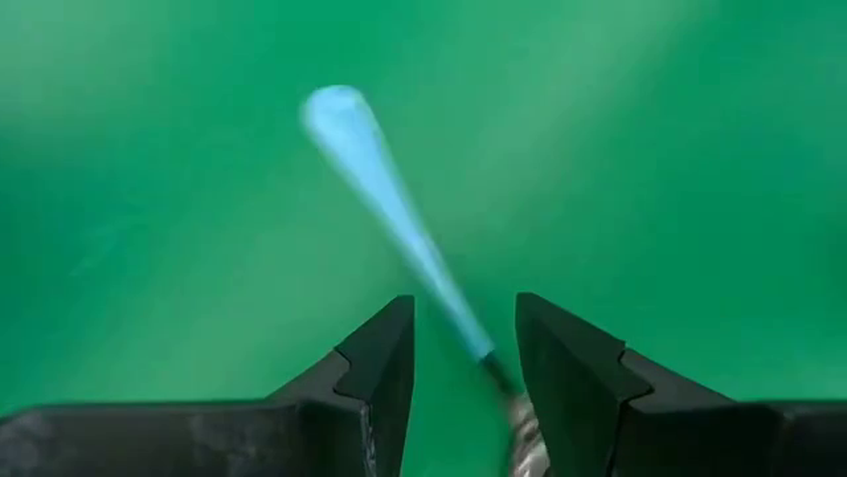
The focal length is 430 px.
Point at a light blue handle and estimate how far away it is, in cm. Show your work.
Position in the image: (339, 119)
Opposite edges: (321, 89), (482, 359)
Span in the image = sqrt((482 - 321)^2 + (359 - 89)^2) = 314 px
Real span: about 11.4 cm
Distance = focal length * real span / span in the image = 430 * 11.4 / 314 = 15.6 cm
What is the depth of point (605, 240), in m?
0.16
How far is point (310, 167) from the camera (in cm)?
15.6
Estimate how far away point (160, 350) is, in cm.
14.1
